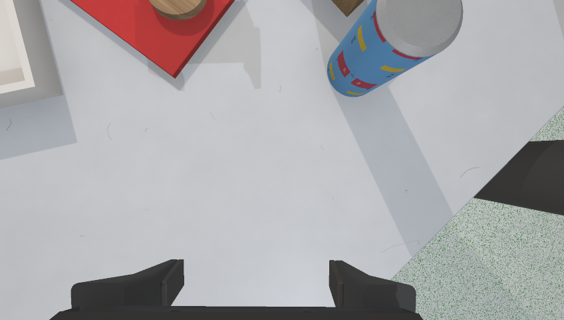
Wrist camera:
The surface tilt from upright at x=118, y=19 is 90 deg.
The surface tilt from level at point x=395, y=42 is 46 deg.
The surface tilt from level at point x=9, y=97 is 90 deg.
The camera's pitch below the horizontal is 85 deg.
